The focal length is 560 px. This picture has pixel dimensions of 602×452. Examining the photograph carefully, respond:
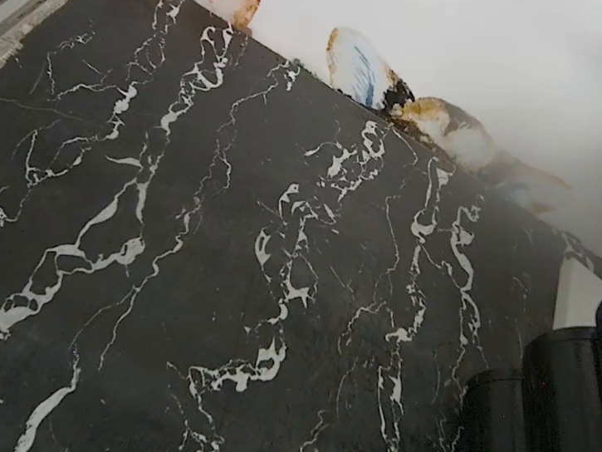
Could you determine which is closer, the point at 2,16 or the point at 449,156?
the point at 2,16

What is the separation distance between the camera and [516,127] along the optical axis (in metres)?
0.533

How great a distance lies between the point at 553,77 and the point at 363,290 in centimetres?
26.3

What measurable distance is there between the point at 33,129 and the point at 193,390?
0.186 meters

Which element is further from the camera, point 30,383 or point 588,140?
point 588,140

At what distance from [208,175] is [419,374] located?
0.652 ft

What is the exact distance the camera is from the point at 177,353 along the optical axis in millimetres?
331

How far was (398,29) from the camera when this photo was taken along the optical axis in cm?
49.8

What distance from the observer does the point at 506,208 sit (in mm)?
539

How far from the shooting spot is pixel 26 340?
11.90 inches

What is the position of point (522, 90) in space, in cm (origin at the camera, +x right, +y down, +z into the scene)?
(20.9, -12.1, 50.5)

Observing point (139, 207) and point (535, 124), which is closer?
point (139, 207)

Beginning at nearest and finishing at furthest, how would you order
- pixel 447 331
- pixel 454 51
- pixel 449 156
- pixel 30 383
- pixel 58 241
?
pixel 30 383
pixel 58 241
pixel 447 331
pixel 454 51
pixel 449 156

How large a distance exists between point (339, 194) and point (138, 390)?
209 mm

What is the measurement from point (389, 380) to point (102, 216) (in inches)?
8.28

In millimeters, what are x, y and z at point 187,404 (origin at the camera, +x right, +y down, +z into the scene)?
(-61, 89, 319)

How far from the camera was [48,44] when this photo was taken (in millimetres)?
407

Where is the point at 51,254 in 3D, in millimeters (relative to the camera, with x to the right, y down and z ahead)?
(-141, 14, 330)

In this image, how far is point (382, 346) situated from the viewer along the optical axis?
1.285ft

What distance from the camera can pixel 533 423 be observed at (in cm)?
30.8

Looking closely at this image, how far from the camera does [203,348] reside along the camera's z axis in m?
0.339

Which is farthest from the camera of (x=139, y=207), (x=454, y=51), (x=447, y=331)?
(x=454, y=51)

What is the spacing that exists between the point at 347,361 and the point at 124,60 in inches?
10.51
